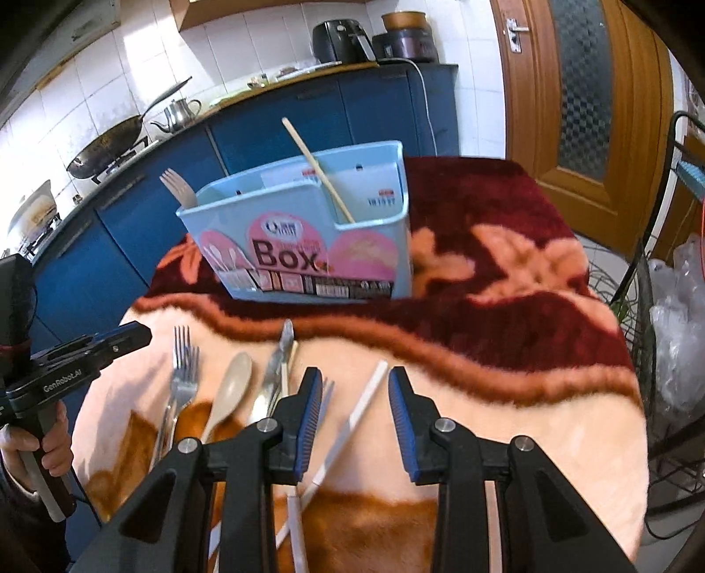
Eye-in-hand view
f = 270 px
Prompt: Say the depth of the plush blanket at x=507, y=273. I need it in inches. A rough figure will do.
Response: Along the camera's viewing axis, the plush blanket at x=507, y=273 is 9 inches out.

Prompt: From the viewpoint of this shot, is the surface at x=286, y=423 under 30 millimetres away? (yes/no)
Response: No.

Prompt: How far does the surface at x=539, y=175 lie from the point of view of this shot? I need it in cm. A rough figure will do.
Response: Relative to the camera, the surface at x=539, y=175 sits at a depth of 97 centimetres.

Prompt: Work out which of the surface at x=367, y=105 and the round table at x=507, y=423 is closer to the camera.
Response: Checking the surface at x=367, y=105 against the round table at x=507, y=423, the one with less depth is the round table at x=507, y=423.

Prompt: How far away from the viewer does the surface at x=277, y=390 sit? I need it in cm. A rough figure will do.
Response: The distance between the lens and the surface at x=277, y=390 is 18 centimetres.

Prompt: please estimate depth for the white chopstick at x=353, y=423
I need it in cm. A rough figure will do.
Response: The estimated depth of the white chopstick at x=353, y=423 from the camera is 15 centimetres.

